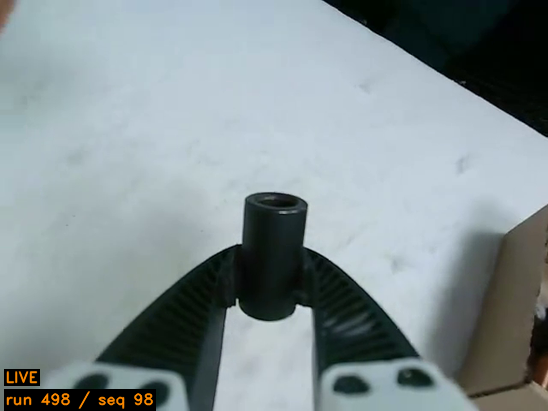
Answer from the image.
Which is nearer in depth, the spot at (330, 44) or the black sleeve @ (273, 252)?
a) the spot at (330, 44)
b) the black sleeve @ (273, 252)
b
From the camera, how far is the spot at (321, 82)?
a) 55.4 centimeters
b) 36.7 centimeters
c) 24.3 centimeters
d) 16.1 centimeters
b
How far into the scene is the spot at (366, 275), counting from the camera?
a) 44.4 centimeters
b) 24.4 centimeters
b
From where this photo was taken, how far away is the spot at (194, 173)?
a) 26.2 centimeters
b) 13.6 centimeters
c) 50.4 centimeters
a
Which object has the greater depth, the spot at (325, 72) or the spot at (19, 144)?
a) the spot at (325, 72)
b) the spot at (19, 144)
a
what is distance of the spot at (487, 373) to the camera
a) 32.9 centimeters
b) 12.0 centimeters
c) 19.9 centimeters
c
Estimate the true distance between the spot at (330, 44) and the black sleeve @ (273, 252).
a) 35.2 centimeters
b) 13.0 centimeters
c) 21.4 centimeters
a
